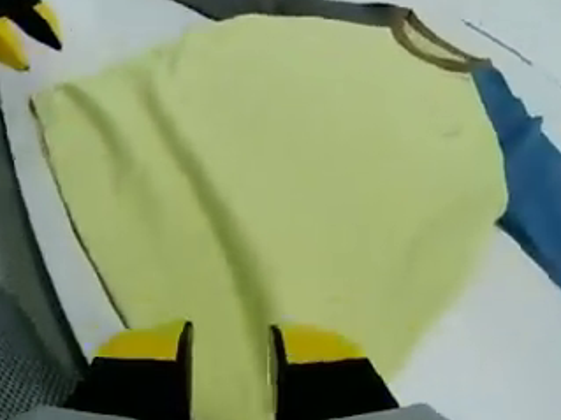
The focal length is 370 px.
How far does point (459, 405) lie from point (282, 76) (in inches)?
11.69

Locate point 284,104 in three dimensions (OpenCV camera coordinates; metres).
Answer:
(0.004, -0.087, 0.302)

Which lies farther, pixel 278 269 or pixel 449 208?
pixel 449 208

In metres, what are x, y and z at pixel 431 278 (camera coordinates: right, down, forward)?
(0.094, 0.044, 0.216)

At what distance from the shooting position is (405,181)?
261 millimetres

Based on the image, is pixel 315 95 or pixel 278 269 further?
pixel 315 95

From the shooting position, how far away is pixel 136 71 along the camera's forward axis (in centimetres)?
32.0

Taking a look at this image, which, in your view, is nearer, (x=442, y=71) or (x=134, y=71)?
(x=134, y=71)

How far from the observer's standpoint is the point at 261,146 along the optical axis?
271 mm

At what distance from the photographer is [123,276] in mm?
206

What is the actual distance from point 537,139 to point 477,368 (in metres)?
0.23

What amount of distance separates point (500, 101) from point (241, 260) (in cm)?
30.9

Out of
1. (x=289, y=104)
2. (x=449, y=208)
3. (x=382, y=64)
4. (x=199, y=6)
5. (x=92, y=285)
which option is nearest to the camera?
(x=92, y=285)

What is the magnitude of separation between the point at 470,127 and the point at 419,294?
0.576 feet

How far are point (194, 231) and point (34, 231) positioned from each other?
0.380 ft

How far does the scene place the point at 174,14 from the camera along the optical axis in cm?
40.0

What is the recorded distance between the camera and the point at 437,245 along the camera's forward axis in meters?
0.23

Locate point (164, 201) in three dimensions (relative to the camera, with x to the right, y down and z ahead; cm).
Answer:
(-7.6, -0.5, 23.8)

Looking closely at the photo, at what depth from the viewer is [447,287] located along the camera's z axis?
0.21m

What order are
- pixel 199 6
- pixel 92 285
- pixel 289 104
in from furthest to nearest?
pixel 199 6
pixel 289 104
pixel 92 285

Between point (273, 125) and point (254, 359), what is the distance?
17.6 cm

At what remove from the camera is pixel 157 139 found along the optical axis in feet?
0.89

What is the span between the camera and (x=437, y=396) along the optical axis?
176 millimetres
